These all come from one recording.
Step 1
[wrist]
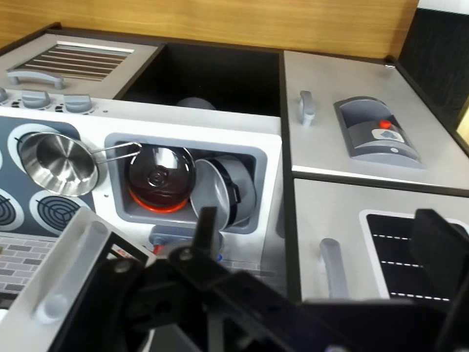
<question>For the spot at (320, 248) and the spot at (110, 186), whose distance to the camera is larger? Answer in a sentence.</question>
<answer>The spot at (110, 186), it's more distant.</answer>
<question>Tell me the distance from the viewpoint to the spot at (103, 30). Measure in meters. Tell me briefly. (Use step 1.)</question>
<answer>0.99 metres or so.</answer>
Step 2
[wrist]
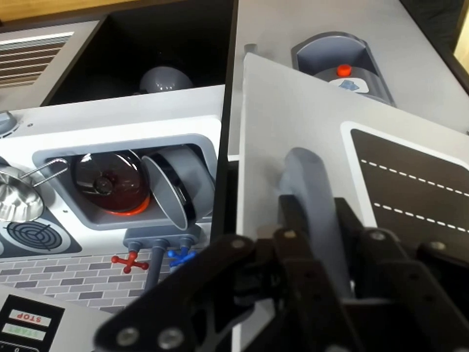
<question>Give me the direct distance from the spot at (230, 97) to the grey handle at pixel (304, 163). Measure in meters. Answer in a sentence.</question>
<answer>They're about 0.32 metres apart.</answer>
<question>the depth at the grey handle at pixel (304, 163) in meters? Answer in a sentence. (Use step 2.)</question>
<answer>I'd say 0.17 metres.</answer>
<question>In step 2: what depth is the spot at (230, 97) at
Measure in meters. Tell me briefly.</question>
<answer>About 0.47 metres.</answer>
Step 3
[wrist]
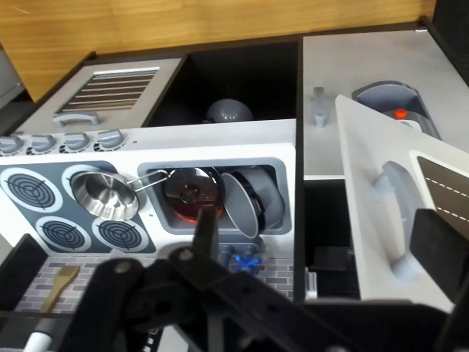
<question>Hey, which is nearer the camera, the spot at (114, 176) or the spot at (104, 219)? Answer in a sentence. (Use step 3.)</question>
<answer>The spot at (114, 176) is closer to the camera.</answer>
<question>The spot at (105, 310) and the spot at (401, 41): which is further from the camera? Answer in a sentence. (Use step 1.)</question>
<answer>The spot at (401, 41) is the farther one.</answer>
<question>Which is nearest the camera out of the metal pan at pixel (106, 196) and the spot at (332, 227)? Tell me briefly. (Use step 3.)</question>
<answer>Going with the spot at (332, 227).</answer>
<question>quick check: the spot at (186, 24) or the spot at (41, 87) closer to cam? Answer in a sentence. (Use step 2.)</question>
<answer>The spot at (41, 87) is closest.</answer>
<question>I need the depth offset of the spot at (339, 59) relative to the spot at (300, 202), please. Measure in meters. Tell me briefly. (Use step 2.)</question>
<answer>Close to 0.36 metres.</answer>
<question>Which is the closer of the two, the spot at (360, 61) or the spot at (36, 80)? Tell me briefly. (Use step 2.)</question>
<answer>the spot at (360, 61)</answer>
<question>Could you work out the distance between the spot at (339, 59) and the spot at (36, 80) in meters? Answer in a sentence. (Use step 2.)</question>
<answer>They're about 0.52 metres apart.</answer>
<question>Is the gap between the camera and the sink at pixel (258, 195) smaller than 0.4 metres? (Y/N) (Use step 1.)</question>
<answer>N</answer>
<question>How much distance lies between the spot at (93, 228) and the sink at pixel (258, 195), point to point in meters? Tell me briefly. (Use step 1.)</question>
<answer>Somewhere around 0.31 metres.</answer>
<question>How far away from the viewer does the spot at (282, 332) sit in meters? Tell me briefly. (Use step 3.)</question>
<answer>Close to 0.08 metres.</answer>
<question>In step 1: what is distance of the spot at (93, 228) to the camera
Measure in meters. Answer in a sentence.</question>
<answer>The camera is 0.32 metres from the spot at (93, 228).</answer>
